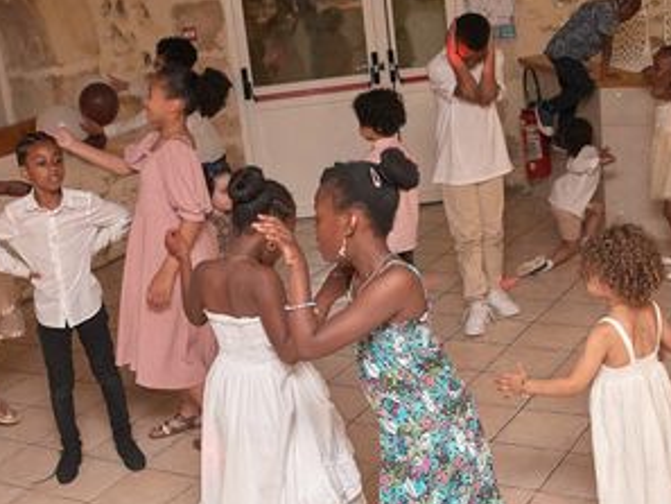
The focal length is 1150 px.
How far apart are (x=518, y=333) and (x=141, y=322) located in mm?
2054

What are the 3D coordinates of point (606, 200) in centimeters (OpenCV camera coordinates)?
(166, -31, 708)

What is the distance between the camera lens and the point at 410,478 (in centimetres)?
302

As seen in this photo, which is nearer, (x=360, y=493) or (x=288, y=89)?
(x=360, y=493)

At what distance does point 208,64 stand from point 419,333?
5.64 m

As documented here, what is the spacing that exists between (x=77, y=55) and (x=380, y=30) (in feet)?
6.80

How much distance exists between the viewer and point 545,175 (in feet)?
26.3

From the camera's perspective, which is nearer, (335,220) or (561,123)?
(335,220)

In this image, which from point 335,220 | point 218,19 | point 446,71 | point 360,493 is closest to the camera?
point 335,220

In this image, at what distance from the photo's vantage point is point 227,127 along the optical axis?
8.44 metres

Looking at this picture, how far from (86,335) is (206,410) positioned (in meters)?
1.38

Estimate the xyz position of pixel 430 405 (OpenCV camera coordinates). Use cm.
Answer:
(25, 41, 303)

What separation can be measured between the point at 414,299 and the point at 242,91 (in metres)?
5.62

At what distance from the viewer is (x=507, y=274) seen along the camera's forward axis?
679cm

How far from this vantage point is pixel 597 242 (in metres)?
3.38

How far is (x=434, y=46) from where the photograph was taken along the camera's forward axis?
828cm

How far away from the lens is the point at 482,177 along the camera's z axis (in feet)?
18.9

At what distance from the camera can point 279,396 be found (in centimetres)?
338

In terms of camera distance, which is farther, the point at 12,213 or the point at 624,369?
the point at 12,213

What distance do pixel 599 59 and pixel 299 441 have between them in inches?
187

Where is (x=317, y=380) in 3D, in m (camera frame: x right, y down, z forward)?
(-0.06, 0.40, 3.54)

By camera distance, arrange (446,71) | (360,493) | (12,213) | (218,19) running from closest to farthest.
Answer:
(360,493) → (12,213) → (446,71) → (218,19)

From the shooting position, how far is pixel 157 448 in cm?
499
